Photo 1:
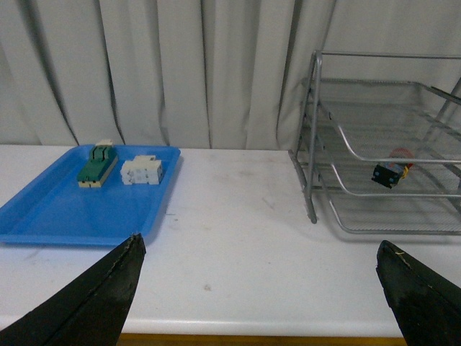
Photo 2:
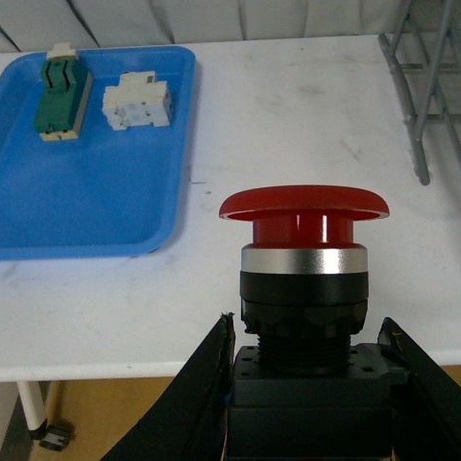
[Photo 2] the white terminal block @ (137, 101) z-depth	48.0 cm
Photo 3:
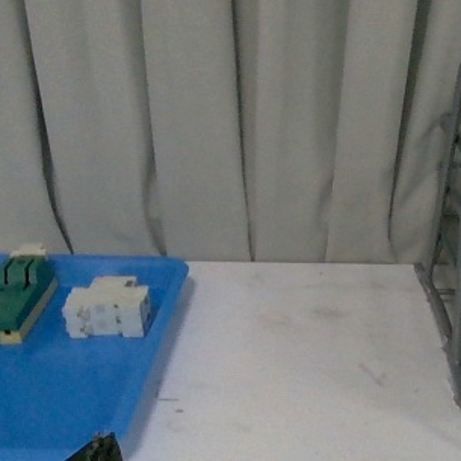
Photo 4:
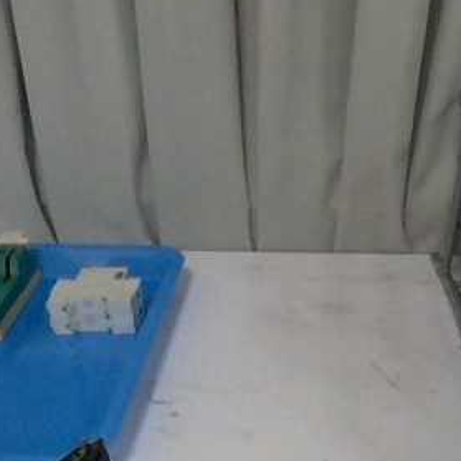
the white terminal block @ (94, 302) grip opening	8.3 cm
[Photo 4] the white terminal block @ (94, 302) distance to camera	59.3 cm
